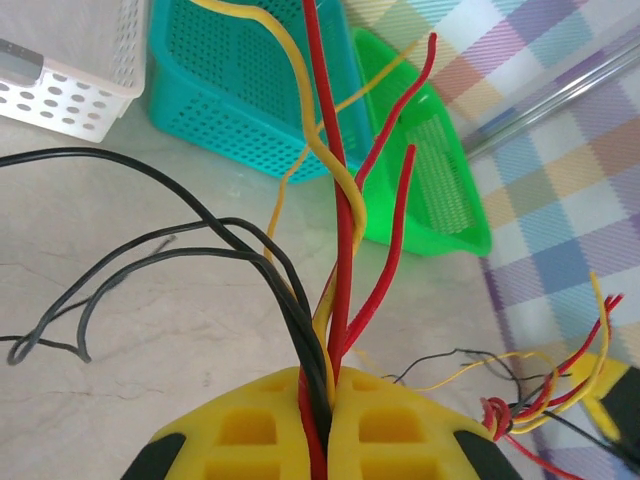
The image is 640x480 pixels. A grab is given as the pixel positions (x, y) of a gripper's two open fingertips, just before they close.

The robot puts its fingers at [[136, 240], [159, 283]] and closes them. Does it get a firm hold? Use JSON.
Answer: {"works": true}

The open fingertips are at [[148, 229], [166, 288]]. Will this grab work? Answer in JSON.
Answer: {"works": true}

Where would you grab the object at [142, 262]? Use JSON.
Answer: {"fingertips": [[142, 246], [152, 278]]}

